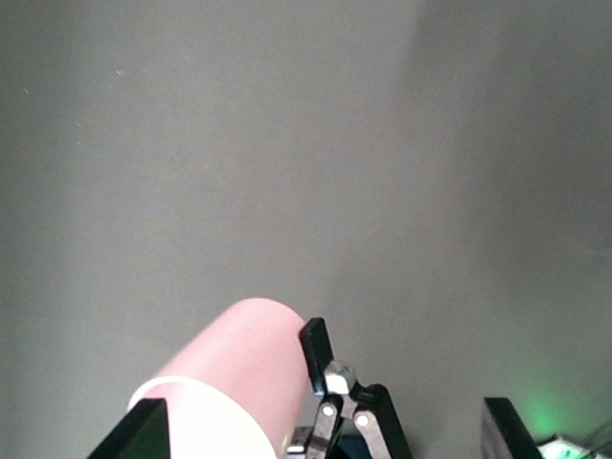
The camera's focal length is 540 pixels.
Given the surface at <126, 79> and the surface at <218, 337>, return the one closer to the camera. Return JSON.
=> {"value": "surface at <218, 337>"}
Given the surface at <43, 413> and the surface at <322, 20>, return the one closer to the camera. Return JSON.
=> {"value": "surface at <322, 20>"}
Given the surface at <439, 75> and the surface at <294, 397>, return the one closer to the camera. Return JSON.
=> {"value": "surface at <294, 397>"}
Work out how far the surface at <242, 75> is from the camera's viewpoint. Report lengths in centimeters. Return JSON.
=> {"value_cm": 57.1}
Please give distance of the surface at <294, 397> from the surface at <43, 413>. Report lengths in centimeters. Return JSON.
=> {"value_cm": 77.5}
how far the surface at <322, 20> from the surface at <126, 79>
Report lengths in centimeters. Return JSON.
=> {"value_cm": 21.7}
